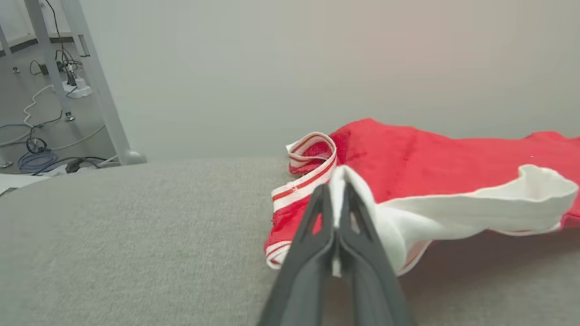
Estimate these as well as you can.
Is the spot at (225, 218) nearer to the camera than the spot at (80, 307), or the other way round? -> spot at (80, 307)
I need to know if the spot at (470, 21) is closer than 79 centimeters to the camera. Return a boolean. -> true
Who's closer to the camera, the spot at (473, 256) or the spot at (80, 166)? -> spot at (473, 256)
Is the spot at (140, 285) at less than 13 centimeters from the camera? Return a boolean. -> false
distance from camera to the spot at (30, 288)? Answer in centimetres. Digits only. -> 23.6
Work out how far the spot at (470, 21) is from the spot at (30, 288). Answer in centimetres. Digits only. -> 65.1
